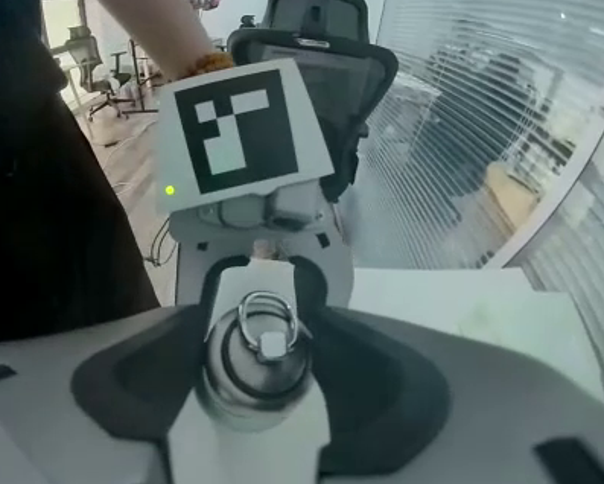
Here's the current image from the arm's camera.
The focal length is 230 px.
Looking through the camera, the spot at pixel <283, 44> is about 18.5 in away.
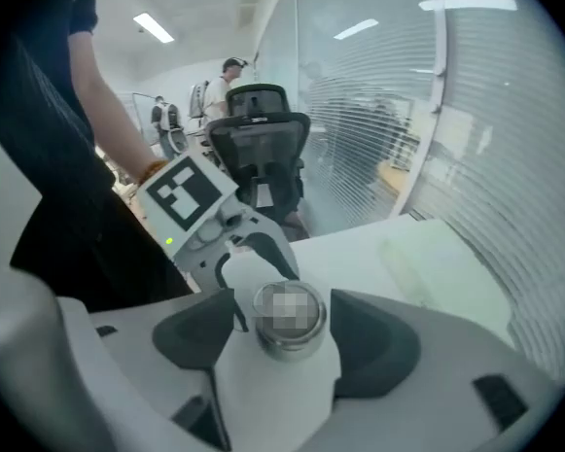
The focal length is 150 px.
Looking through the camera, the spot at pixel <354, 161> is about 24.7 in away.
